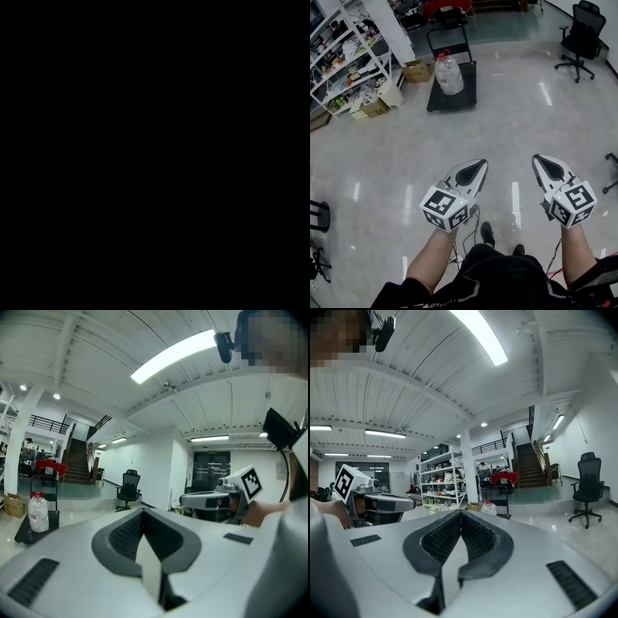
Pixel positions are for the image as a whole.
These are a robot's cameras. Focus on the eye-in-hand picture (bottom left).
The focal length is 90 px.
The surface at column 175, row 480 sits 2.98 metres from the camera.
The surface at column 199, row 471 sits deeper in the scene than the surface at column 216, row 482, by 0.61 metres.
From the camera, the surface at column 204, row 467 is more distant than the surface at column 159, row 446 by 1.36 metres.
The depth at the surface at column 78, row 518 is 1.33 metres.
